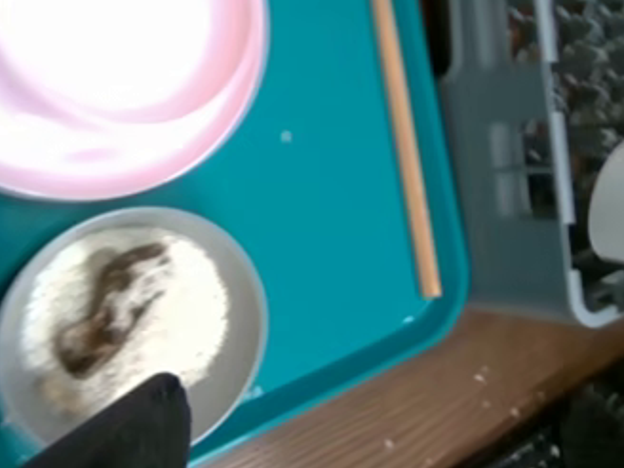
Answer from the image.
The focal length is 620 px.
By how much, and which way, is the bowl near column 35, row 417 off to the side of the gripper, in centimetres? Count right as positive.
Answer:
-15.8
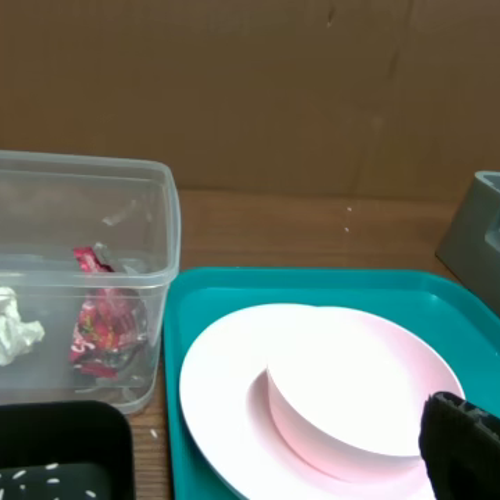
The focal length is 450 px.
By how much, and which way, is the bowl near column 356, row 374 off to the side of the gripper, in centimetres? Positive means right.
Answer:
+10.5
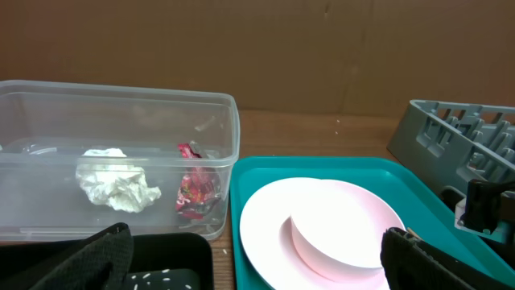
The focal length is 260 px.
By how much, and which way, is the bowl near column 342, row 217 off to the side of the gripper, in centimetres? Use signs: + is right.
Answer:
+10.3
